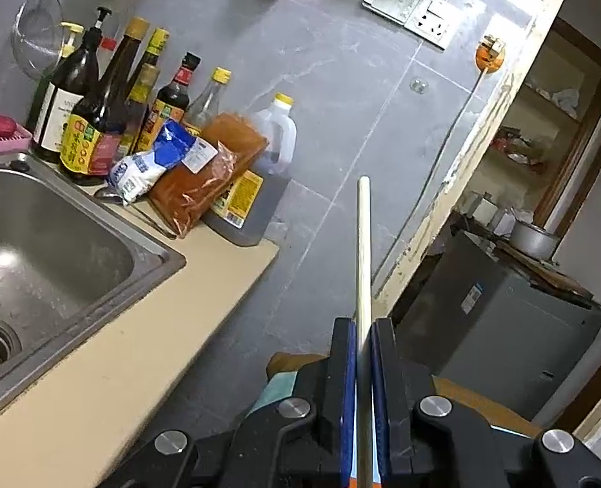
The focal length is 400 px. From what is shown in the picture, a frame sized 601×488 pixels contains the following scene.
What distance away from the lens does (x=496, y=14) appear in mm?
570

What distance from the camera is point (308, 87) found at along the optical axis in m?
0.667

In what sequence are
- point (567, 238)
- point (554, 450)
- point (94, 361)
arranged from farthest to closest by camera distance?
1. point (567, 238)
2. point (94, 361)
3. point (554, 450)

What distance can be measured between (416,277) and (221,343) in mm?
1132

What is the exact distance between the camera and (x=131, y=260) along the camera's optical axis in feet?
1.563

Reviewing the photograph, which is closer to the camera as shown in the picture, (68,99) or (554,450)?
(554,450)

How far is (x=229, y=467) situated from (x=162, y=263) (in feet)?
1.513

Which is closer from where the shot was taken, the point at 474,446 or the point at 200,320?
the point at 474,446

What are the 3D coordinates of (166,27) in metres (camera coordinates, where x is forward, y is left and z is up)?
(0.676, 0.282, 0.421)

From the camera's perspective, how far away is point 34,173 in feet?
1.681

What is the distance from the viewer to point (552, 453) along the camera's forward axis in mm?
57

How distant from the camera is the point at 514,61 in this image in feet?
1.943

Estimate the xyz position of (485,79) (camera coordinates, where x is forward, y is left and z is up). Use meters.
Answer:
(0.611, -0.323, 0.296)

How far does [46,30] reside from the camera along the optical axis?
1.639ft

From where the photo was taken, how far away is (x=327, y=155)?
693mm

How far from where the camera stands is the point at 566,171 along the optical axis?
1674mm

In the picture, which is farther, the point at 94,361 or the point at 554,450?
the point at 94,361

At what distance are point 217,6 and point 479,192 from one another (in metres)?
1.720

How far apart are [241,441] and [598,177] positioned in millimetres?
2054

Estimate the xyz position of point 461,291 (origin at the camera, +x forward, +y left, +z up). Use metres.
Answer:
(1.267, -0.543, -0.167)

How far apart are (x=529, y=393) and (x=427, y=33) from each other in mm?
1213

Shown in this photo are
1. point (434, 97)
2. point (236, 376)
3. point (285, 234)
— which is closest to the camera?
point (434, 97)

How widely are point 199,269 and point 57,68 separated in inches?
16.54
